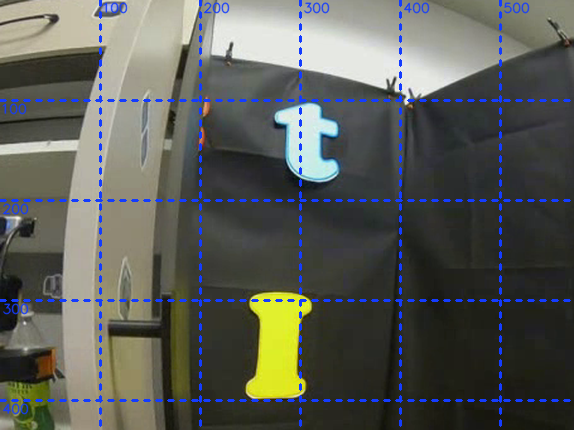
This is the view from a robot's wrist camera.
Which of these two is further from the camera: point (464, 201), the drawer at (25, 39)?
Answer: Point (464, 201)
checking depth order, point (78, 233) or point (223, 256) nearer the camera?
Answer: Point (78, 233)
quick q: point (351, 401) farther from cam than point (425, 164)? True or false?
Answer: False
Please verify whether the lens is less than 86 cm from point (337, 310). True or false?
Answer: False
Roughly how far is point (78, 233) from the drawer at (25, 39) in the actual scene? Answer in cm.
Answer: About 48.8 cm
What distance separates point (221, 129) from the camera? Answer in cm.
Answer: About 110.7 cm
